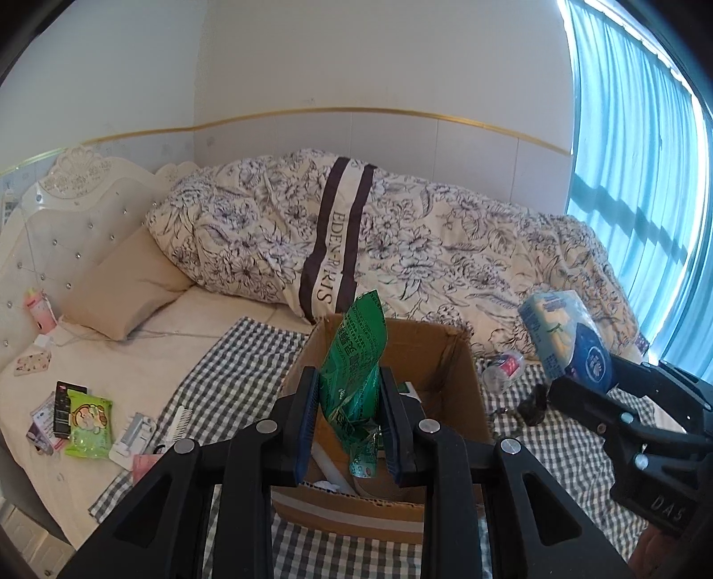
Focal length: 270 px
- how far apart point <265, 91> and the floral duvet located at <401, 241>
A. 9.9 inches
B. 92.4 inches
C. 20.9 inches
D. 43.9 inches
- D. 43.9 inches
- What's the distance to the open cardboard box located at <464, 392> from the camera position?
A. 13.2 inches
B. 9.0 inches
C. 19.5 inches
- A. 13.2 inches
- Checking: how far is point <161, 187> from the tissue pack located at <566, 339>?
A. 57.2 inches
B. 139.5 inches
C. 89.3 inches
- A. 57.2 inches
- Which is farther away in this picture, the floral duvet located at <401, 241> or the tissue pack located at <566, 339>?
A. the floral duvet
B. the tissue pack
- A. the floral duvet
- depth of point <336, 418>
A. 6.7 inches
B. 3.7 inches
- B. 3.7 inches
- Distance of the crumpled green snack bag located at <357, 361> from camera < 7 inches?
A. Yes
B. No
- A. Yes
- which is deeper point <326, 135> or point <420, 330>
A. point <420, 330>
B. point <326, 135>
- B. point <326, 135>
